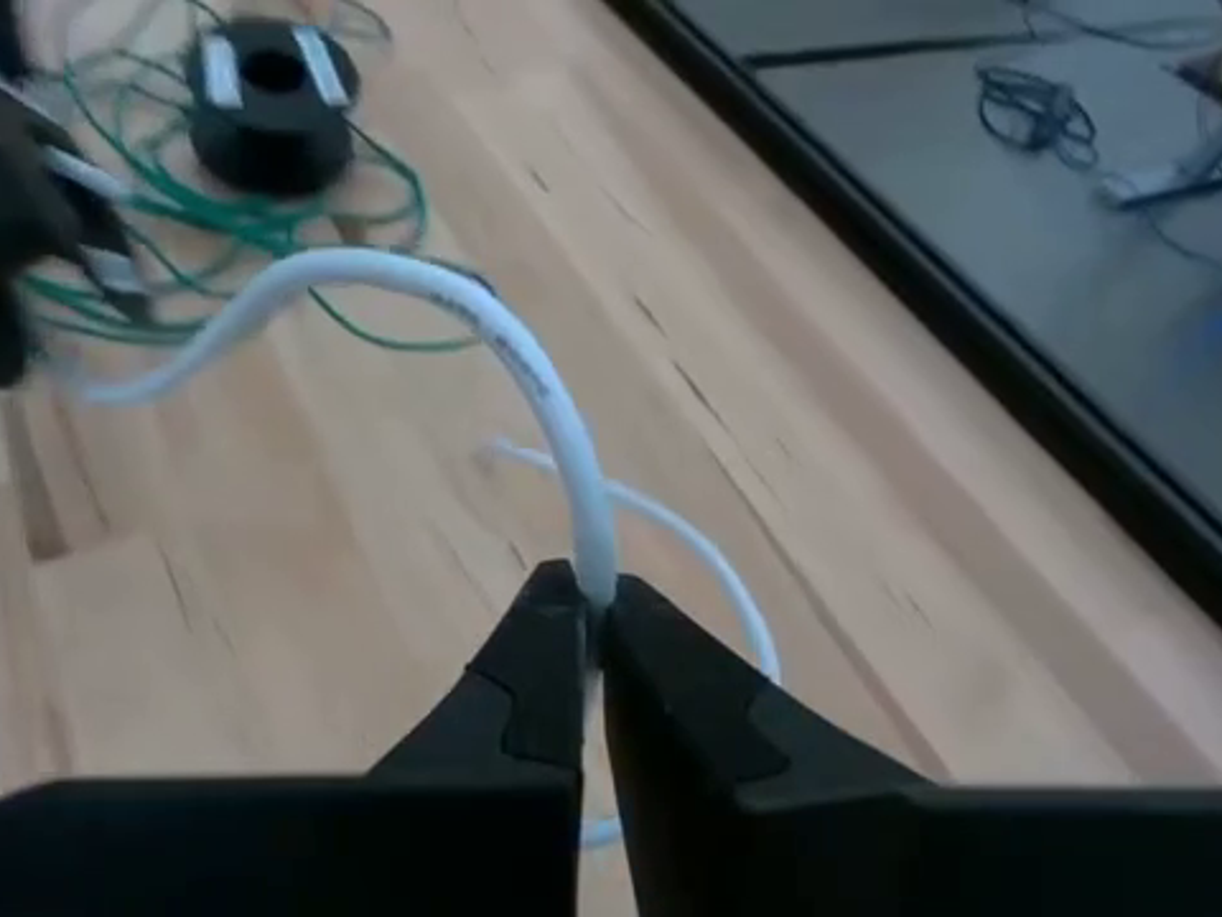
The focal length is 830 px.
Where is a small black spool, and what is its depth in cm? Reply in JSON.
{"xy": [271, 136], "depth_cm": 31.4}
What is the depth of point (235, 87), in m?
0.31
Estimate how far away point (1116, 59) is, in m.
2.57
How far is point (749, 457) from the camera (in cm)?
30.3
